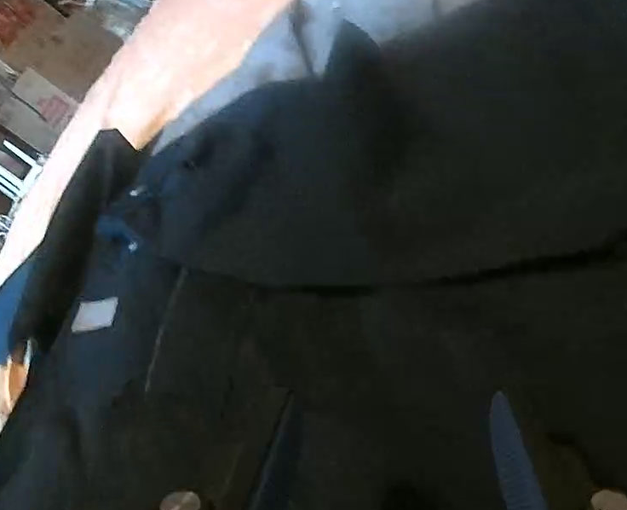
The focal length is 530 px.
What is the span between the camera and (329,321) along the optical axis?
0.685 ft

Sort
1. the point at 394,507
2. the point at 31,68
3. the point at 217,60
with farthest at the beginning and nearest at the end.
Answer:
the point at 31,68, the point at 217,60, the point at 394,507

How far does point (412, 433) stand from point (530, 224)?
8.4cm

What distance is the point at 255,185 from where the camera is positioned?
11.64 inches

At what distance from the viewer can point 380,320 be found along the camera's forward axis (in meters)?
0.194

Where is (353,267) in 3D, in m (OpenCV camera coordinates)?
(0.016, 0.005, 0.216)

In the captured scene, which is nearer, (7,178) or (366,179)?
(366,179)

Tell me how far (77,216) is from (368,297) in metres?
0.332

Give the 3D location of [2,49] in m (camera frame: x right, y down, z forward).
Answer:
(-1.205, -0.774, 1.631)

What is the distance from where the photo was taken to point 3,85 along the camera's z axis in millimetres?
1671

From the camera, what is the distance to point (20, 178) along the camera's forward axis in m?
1.797

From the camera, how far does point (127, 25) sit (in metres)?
2.120

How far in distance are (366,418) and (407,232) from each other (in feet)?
0.253

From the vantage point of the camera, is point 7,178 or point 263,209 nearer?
point 263,209

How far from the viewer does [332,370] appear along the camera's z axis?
192 millimetres

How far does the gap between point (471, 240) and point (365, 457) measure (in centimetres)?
8.7

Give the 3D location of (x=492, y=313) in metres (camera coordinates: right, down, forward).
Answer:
(0.060, 0.019, 0.168)

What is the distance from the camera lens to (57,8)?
1.883m

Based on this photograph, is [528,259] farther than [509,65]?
No

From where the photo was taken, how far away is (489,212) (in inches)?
7.49

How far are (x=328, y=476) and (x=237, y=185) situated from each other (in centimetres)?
18.7

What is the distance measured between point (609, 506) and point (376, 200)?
0.582 ft

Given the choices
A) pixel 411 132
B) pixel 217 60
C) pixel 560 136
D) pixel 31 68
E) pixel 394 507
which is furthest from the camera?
pixel 31 68
